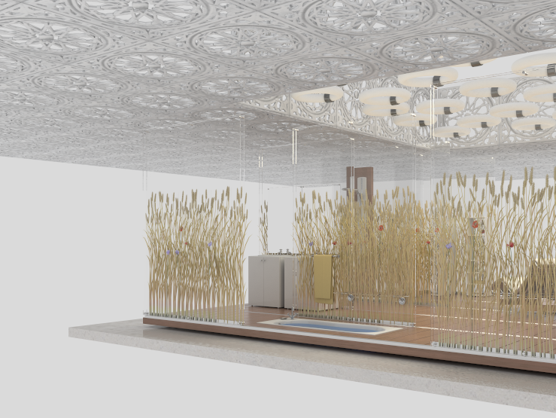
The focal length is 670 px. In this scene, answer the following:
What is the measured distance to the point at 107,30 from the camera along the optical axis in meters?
5.53

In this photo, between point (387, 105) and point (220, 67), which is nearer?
point (220, 67)

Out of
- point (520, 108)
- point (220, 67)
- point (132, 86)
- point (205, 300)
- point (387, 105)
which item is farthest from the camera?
point (387, 105)

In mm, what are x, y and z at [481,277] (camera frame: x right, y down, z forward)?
(1927, 650, 6363)

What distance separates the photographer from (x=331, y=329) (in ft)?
26.9

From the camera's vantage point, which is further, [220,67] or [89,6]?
[220,67]

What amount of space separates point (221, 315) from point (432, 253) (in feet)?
9.66

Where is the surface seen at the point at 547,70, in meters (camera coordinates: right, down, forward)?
(2.39, -1.23, 6.08)

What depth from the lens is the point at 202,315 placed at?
8.55 metres

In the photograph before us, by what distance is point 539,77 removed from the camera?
20.1 feet

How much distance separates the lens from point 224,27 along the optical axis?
549 cm

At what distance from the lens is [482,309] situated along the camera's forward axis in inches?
250

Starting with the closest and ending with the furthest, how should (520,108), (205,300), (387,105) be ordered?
(520,108), (205,300), (387,105)

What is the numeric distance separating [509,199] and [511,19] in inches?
65.0

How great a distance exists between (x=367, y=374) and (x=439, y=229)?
62.7 inches

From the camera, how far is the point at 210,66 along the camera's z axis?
6.72 m

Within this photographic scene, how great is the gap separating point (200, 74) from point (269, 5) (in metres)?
2.15

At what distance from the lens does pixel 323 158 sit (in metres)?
9.00

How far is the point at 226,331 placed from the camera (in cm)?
832

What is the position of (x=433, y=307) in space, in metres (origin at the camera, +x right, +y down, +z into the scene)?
(1.54, 0.98, 6.64)

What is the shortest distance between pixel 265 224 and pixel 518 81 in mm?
5651

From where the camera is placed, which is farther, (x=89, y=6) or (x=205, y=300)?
(x=205, y=300)

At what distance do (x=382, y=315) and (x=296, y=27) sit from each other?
13.7ft
